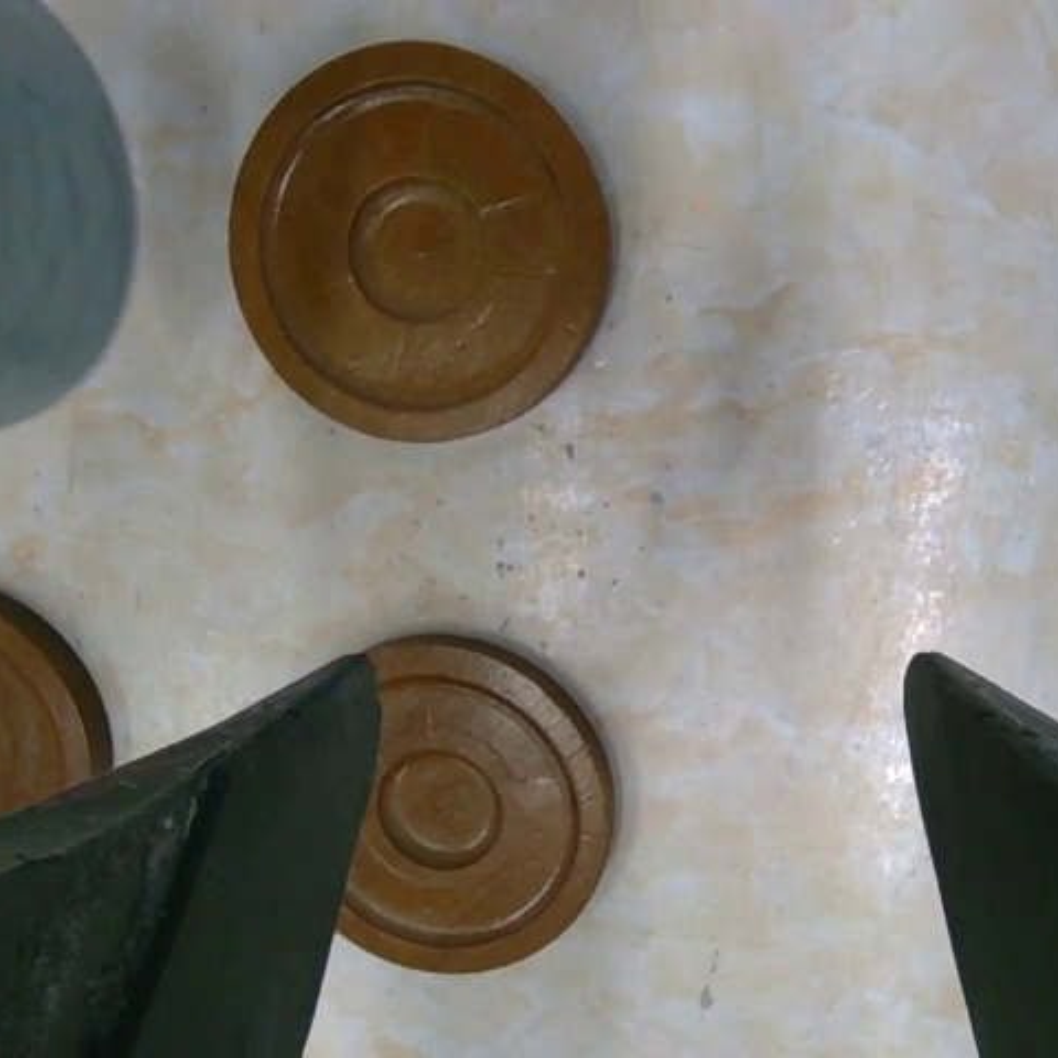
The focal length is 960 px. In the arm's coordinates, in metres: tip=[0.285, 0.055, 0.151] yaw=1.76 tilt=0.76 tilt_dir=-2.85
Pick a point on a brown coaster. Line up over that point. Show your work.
Brown coaster: at (422, 243)
Spot straight below the gripper: (695, 549)
Error right in the picture ≈ -0.078 m
Error up in the picture ≈ 0.089 m
Picture right, in the arm's axes = (cos(yaw), sin(yaw)) = (cos(1.76), sin(1.76)) = (-0.188, 0.982)
Picture up, in the arm's axes = (-sin(yaw), cos(yaw)) = (-0.982, -0.188)
Move = error right * picture right + error up * picture up = -0.078 * (-0.188, 0.982) + 0.089 * (-0.982, -0.188) = (-0.073, -0.093) m
New position = tip + move = (0.285, 0.055) + (-0.073, -0.093) = (0.212, -0.038) m
Distance to move = sqrt((-0.073)^2 + (-0.093)^2) = 0.118 m
Already lined up (within 0.02 m)? 0.118 >= 0.02, so no
